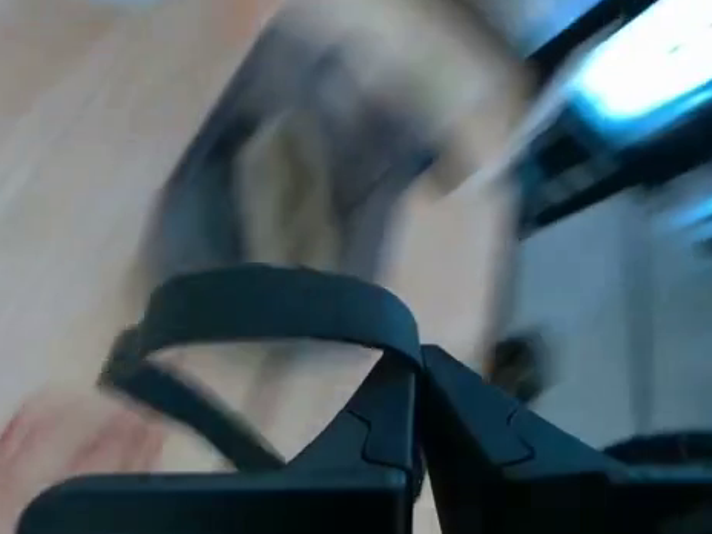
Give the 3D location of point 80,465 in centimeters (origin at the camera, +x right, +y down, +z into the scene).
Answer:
(-13.6, 9.8, 24.3)

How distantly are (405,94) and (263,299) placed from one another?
18.57 inches

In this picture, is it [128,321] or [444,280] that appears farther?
[444,280]

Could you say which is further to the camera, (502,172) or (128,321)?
(502,172)

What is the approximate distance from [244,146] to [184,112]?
0.154 ft

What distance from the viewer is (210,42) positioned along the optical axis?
396 millimetres

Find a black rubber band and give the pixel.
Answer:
(258, 306)

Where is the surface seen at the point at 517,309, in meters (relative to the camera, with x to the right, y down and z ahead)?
(0.613, 0.160, 1.872)

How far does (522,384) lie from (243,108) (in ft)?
0.997

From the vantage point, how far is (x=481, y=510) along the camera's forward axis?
64 mm

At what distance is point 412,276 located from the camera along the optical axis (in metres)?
0.429

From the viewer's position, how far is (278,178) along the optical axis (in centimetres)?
37.6

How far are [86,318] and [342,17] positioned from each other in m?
0.396

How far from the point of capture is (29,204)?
0.274 metres

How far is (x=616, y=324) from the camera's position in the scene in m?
2.187

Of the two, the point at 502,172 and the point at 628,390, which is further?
the point at 628,390

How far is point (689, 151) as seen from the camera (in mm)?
698

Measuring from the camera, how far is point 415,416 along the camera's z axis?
0.083 m
